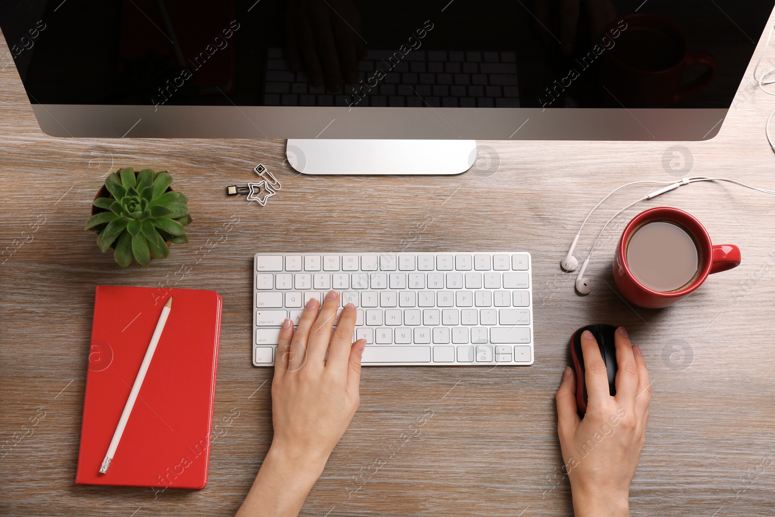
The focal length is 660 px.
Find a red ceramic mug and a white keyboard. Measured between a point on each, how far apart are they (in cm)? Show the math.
Red ceramic mug: pixel (704, 251), depth ≈ 61.7 cm
White keyboard: pixel (406, 305), depth ≈ 66.4 cm
Gap across the image ≈ 28.2 cm
Depth gap = 66.4 - 61.7 = 4.7 cm
Distance = √(gap across the image² + depth gap²) = √(28.2² + 4.7²) = 28.6 cm
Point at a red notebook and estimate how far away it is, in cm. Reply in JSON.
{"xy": [162, 391], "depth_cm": 63.7}
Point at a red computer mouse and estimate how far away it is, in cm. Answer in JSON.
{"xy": [604, 353], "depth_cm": 64.4}
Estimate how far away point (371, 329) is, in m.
0.659
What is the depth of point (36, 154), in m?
0.702
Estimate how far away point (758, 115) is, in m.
0.719
